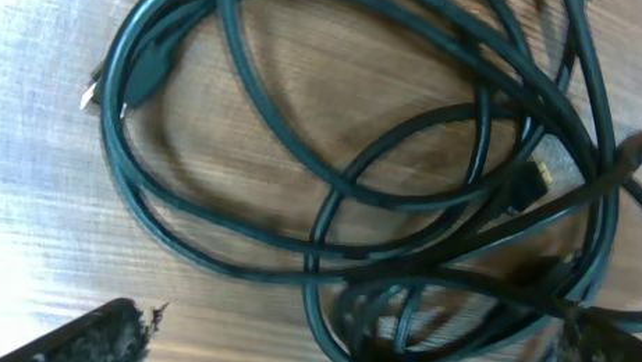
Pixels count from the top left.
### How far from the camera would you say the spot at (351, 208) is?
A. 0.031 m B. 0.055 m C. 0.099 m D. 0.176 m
D.

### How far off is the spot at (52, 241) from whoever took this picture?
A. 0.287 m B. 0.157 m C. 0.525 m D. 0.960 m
B.

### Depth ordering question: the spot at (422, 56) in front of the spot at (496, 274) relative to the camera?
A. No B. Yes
B.

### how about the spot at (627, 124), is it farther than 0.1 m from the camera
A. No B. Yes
B.

